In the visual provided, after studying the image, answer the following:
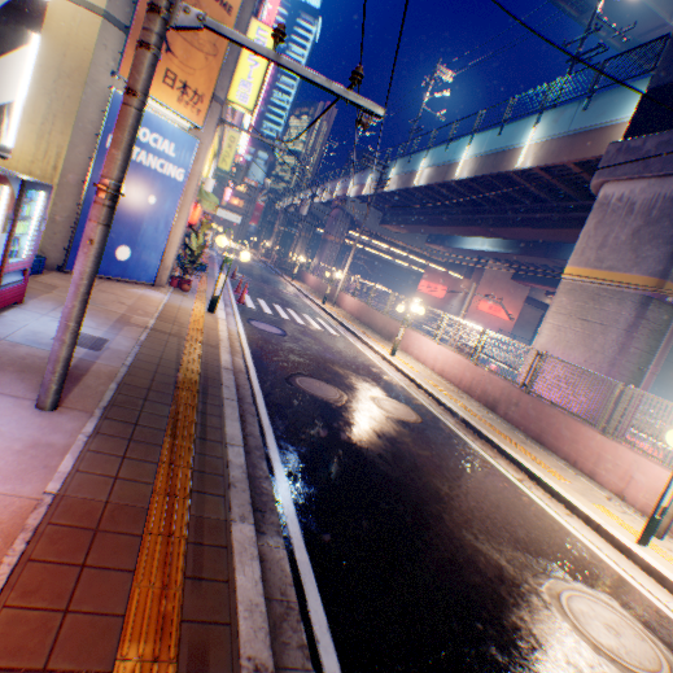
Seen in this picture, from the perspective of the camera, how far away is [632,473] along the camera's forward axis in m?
8.93

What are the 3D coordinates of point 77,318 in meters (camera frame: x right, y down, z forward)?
(-2.63, -0.19, 4.08)

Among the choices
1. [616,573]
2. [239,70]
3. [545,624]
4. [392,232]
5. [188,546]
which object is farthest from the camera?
[392,232]

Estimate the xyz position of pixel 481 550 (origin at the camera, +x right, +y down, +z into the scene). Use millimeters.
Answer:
(1809, 2672, 5397)

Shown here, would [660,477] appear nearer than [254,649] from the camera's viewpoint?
No

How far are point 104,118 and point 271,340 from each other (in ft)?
22.6

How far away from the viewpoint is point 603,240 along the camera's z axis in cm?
1289

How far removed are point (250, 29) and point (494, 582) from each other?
14718 mm

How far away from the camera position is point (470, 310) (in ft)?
152

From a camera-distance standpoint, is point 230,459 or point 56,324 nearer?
point 230,459

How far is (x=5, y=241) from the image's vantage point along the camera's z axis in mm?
5474

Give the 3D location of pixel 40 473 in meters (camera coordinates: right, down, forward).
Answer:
(-2.46, 1.14, 3.39)

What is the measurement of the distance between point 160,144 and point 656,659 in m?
12.9

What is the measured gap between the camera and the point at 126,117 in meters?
3.74

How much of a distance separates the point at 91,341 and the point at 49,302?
6.10 feet

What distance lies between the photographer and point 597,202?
1352 cm

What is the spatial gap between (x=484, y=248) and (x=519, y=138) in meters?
15.3

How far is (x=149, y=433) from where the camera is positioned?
15.0ft

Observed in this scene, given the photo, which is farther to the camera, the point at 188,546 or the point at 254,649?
the point at 188,546

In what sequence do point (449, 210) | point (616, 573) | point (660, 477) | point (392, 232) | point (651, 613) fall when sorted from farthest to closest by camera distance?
point (392, 232), point (449, 210), point (660, 477), point (616, 573), point (651, 613)

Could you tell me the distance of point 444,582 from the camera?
4480 millimetres

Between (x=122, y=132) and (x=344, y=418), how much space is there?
19.7ft

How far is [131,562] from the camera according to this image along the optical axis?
294cm
